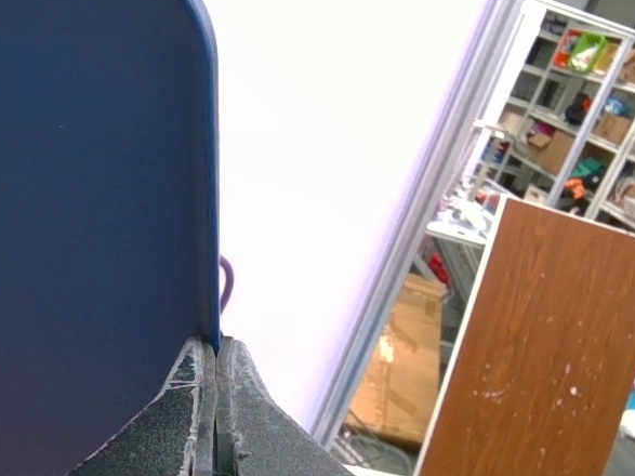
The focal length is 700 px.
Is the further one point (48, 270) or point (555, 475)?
point (555, 475)

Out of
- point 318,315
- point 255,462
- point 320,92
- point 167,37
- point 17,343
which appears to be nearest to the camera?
point 255,462

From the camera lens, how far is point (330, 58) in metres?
0.85

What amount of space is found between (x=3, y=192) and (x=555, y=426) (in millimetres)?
2988

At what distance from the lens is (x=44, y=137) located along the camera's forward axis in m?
0.14

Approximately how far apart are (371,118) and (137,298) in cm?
77.1

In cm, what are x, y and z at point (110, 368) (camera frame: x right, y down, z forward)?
(-4.7, 3.0, 15.4)

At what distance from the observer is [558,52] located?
5.87 m

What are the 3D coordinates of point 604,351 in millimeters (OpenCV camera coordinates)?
(1099, 444, 2889)

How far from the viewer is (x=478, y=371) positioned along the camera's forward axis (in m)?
2.75

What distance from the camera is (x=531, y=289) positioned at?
277.7 centimetres

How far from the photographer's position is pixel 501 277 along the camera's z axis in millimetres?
2740

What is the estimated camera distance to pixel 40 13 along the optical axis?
0.12m

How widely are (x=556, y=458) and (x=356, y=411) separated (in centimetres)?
80.9

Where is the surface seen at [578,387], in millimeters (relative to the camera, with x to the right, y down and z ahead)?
(998, 587, 2870)

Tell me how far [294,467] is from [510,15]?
87.5cm

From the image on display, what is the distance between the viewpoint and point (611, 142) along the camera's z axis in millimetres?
6402

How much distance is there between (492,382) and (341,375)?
190.1 centimetres

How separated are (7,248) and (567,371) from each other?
2937 millimetres

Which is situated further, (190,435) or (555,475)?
(555,475)

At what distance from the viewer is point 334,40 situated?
848 millimetres

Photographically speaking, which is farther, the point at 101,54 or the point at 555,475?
the point at 555,475

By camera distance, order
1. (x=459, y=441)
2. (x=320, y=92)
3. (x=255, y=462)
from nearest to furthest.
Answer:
(x=255, y=462) → (x=320, y=92) → (x=459, y=441)
